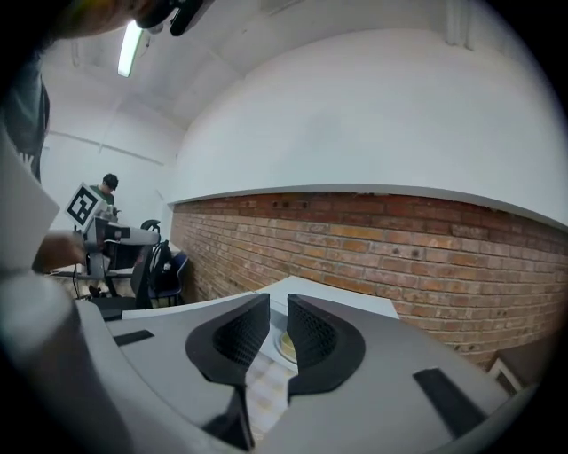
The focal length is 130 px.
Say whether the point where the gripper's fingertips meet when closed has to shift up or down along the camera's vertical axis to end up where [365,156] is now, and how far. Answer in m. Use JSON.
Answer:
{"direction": "up", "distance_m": 0.330}

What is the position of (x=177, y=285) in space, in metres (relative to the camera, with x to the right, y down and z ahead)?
(-1.169, 0.675, 1.220)

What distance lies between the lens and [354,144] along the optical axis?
0.466m

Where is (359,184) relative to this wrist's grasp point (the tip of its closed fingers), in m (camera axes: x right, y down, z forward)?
(0.307, -0.212, 0.350)

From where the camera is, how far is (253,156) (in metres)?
0.781

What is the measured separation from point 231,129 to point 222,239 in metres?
1.005

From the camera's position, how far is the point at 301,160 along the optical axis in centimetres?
59.3

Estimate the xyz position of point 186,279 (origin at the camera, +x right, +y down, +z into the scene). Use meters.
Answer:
(-1.218, 0.689, 1.451)

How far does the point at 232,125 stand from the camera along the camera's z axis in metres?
1.019

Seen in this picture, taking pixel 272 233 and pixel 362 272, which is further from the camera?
pixel 272 233

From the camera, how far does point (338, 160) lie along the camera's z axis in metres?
0.498

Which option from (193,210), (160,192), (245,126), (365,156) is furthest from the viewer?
(160,192)

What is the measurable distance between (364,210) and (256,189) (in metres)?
0.571

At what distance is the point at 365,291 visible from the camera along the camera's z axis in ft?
1.647

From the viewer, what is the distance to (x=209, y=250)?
1.191 m

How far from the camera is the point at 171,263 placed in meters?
1.228

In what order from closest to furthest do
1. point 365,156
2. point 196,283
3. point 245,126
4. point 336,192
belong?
point 365,156
point 336,192
point 245,126
point 196,283

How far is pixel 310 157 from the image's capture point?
1.870 feet

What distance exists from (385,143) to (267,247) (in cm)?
79.5

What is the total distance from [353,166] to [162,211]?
2.856m

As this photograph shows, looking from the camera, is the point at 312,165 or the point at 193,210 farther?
the point at 193,210

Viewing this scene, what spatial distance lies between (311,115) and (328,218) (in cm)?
56.6

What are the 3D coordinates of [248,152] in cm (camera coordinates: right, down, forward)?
(-22.2, -49.2, 81.4)

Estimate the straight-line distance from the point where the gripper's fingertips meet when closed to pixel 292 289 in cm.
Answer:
43.8

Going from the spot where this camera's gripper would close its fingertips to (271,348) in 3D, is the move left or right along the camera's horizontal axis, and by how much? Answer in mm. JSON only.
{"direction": "left", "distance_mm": 29}

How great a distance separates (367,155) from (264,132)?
650mm

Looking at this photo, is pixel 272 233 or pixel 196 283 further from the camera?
pixel 196 283
